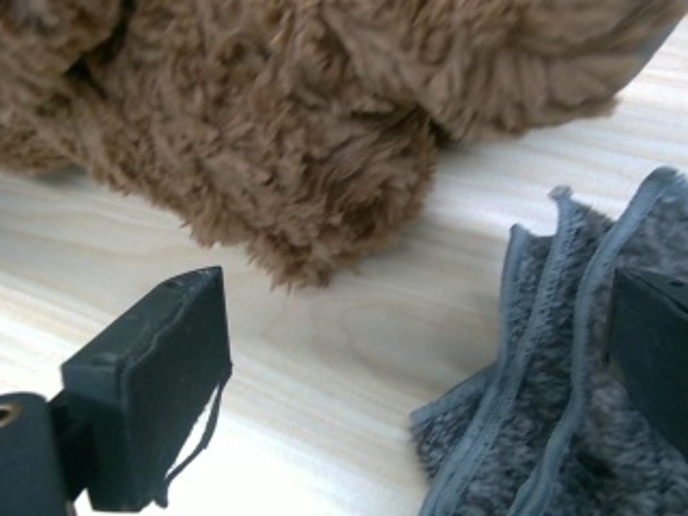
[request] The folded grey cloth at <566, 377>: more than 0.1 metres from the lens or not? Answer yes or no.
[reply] Yes.
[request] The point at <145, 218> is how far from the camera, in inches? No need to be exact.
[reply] The range from the camera to the point at <145, 218> is 9 inches.
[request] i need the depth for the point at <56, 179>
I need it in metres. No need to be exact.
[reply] In camera coordinates, the point at <56, 179> has a depth of 0.26 metres.
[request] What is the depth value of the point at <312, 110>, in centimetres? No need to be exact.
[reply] The distance from the camera to the point at <312, 110> is 14 centimetres.
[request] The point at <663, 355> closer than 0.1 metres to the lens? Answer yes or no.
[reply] Yes.
